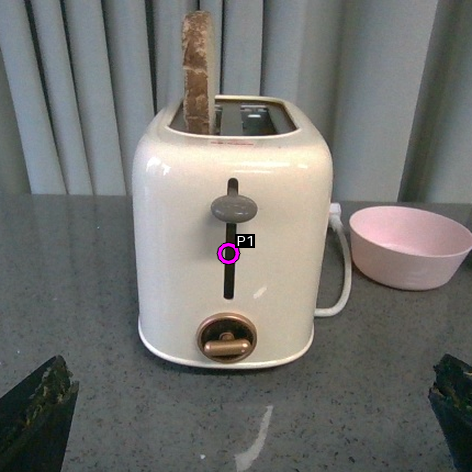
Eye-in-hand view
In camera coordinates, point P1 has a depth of 25.4 cm.
